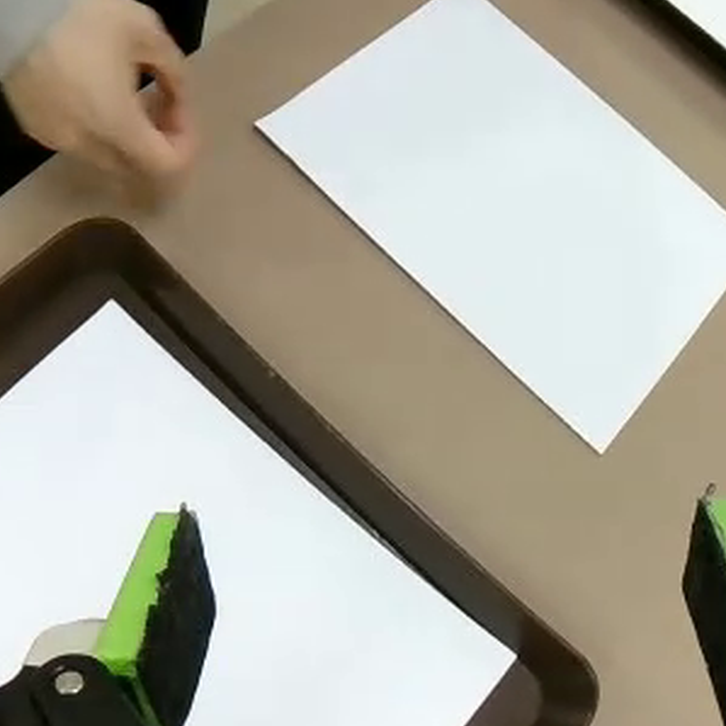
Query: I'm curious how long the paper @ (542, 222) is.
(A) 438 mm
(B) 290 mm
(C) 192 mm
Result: B
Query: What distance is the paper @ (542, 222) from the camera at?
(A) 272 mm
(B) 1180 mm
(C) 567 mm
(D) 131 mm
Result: C
